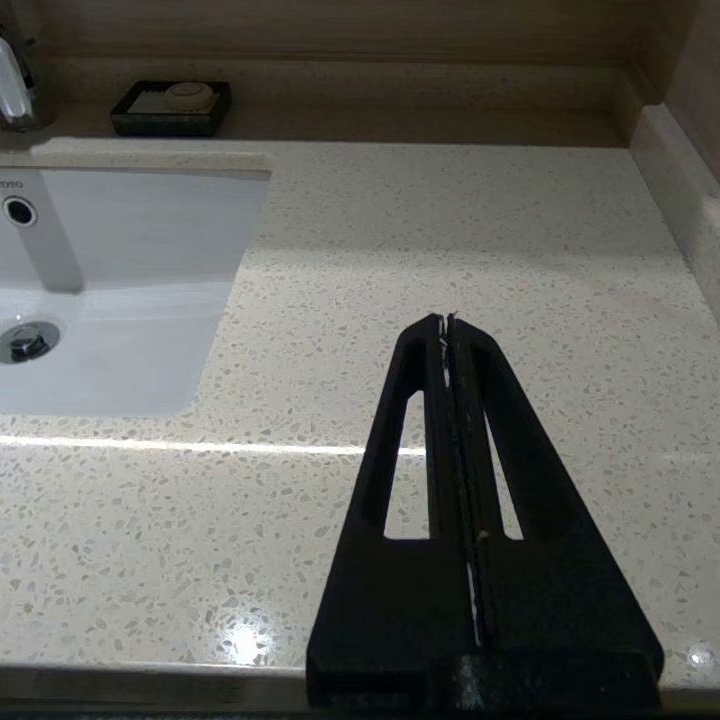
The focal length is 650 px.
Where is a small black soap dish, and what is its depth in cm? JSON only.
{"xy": [166, 108], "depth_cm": 56.0}
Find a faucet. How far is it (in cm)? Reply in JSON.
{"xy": [1, 63], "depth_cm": 52.1}
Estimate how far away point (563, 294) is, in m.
0.380
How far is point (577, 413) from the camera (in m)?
0.315
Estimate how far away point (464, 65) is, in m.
0.565
